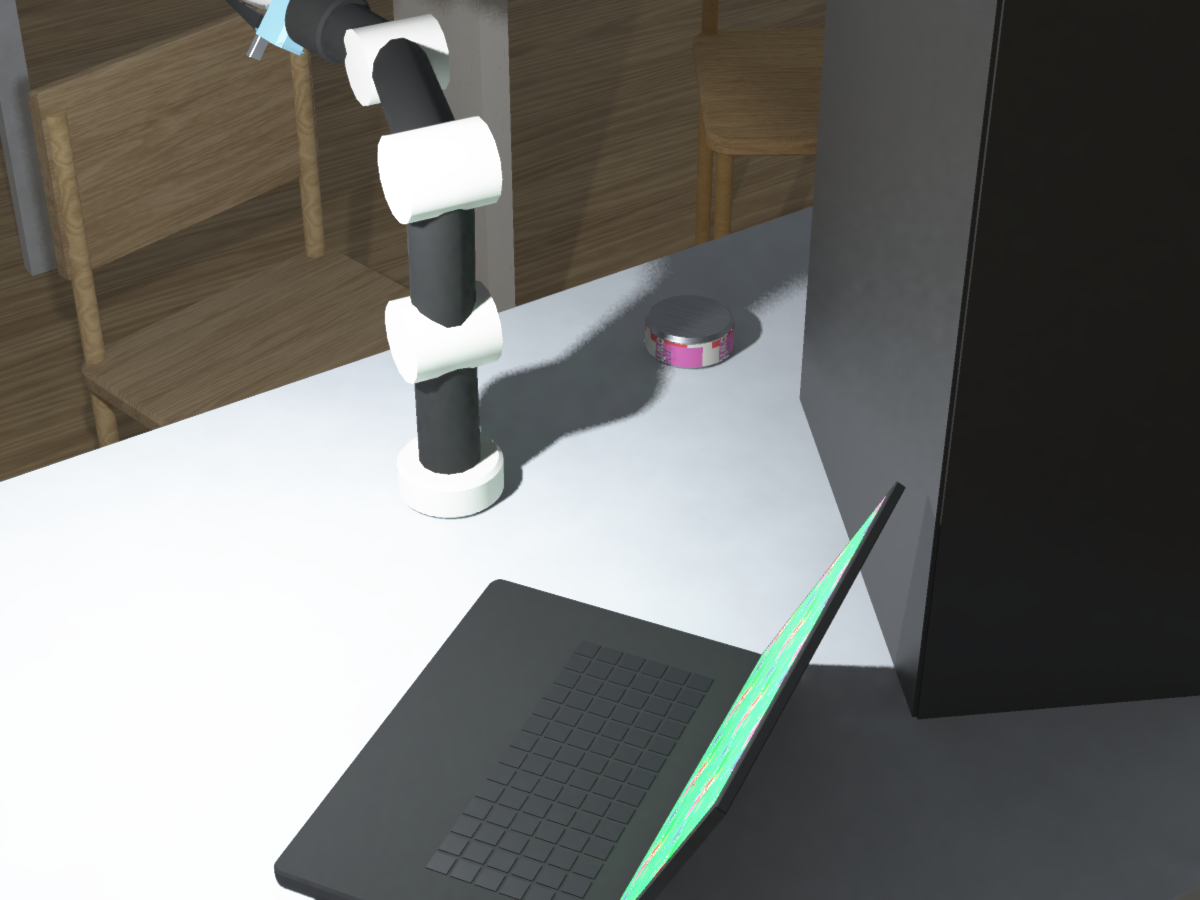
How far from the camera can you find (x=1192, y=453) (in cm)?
148.7

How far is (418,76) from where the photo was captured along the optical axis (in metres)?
1.780

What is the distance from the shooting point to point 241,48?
276.0 centimetres

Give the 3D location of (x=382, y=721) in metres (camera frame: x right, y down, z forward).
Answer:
(-0.165, 0.206, 1.604)

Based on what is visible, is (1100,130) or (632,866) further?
(632,866)

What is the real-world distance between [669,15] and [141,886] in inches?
141.12

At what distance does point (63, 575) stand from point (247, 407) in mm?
272

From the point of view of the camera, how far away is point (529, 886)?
4.768 ft

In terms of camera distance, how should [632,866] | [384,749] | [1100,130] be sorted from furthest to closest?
[384,749] → [632,866] → [1100,130]

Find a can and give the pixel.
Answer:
(689, 332)

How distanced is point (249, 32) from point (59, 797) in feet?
4.789

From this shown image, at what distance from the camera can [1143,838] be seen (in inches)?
59.33

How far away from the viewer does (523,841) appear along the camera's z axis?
1486mm

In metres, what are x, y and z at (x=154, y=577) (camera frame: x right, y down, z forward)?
(-0.368, 0.105, 1.744)

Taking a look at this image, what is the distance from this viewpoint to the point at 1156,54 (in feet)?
4.261

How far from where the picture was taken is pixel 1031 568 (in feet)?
5.025

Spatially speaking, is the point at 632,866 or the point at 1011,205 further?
the point at 632,866

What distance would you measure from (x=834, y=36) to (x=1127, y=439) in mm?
441
